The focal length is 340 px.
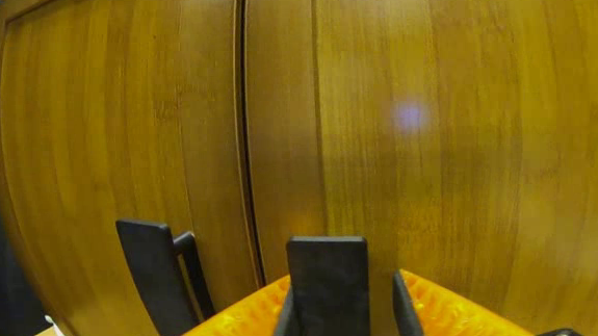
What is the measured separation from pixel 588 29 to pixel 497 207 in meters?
0.11

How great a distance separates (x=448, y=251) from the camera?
0.14 meters

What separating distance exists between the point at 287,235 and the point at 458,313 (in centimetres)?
8.5

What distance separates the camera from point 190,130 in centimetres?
15.5

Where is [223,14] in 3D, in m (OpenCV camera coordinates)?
(-0.038, -0.079, 0.136)

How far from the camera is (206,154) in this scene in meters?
0.16

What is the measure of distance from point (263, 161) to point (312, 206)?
0.03m

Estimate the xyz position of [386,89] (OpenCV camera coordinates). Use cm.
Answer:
(3.7, -3.7, 13.2)

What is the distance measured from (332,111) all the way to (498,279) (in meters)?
0.13

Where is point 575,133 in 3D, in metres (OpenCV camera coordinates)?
(0.127, -0.012, 0.115)

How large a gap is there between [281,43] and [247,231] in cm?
10.0

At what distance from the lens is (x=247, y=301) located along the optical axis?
13.3 centimetres

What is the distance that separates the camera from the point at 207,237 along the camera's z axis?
0.545 feet

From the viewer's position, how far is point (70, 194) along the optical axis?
0.640 ft

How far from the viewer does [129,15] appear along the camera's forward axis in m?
0.16

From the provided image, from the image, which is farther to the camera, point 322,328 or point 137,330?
point 137,330

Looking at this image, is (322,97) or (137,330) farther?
(137,330)

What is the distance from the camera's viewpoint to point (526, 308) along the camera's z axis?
141 mm

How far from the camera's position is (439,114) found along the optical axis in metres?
0.13

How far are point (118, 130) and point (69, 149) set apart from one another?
5.4cm

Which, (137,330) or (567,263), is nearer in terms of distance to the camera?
(567,263)
